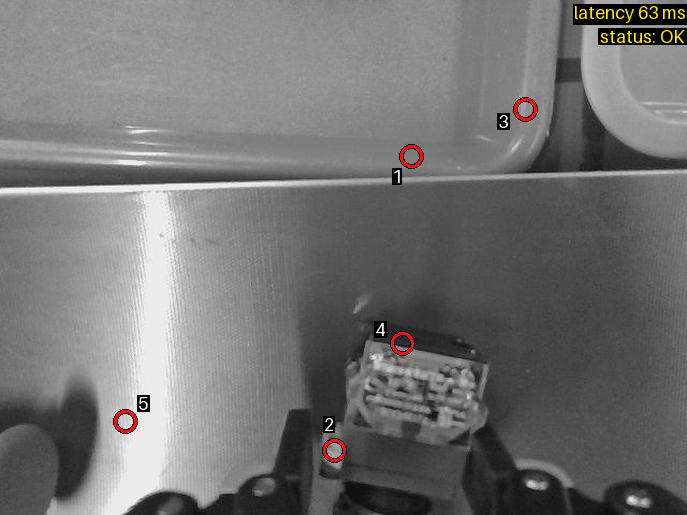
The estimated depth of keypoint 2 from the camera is 13.1 centimetres.
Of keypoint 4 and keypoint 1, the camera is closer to keypoint 4.
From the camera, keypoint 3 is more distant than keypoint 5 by 3.0 centimetres.
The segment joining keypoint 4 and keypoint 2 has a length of 3.3 centimetres.
